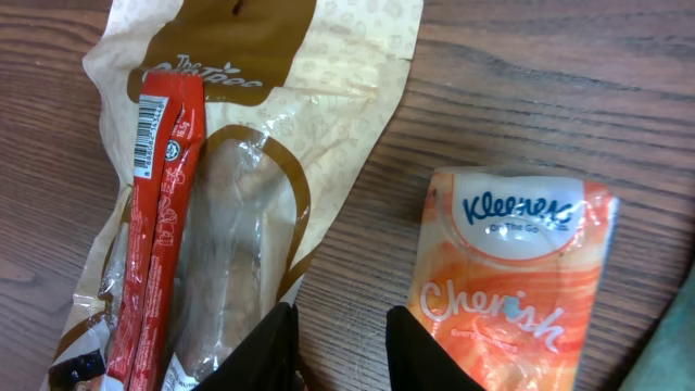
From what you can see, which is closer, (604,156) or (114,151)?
(604,156)

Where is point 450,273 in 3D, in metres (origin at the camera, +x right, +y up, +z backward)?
(0.033, -0.025, -0.111)

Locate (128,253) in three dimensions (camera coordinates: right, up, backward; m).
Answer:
(-0.088, -0.024, -0.142)

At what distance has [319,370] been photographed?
6.25 inches

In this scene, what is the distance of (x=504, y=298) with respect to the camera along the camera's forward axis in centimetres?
10.6

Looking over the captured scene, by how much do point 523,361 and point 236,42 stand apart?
157mm

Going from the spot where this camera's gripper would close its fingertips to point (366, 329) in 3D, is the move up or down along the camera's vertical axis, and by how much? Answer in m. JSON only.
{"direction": "down", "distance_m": 0.023}

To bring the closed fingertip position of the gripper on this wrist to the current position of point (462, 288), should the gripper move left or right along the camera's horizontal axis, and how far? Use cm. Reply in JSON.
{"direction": "right", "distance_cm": 3.7}

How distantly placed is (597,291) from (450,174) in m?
0.067

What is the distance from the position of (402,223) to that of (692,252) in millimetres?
93

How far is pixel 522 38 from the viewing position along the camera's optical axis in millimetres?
123

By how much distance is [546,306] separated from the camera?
0.336 feet

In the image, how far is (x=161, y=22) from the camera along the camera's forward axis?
0.536ft

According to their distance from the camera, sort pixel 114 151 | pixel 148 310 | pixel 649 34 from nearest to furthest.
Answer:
pixel 649 34
pixel 148 310
pixel 114 151

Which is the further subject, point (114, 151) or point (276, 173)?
point (114, 151)

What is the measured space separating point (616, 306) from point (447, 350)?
0.199 ft

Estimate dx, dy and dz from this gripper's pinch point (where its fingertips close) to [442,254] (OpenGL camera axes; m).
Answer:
(0.031, 0.016, -0.017)

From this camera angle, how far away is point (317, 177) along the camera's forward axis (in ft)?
0.447

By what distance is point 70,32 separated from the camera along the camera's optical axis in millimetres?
198

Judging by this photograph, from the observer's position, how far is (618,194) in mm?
117

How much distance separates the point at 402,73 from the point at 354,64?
0.059 ft

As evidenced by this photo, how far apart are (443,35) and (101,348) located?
0.215m

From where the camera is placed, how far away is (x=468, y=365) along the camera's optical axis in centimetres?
11.2

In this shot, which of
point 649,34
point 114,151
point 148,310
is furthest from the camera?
point 114,151

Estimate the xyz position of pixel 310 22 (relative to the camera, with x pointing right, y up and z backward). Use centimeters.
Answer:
(-1.4, 7.0, -14.4)

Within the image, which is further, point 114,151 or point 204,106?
point 114,151

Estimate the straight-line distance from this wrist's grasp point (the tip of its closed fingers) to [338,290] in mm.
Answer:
59
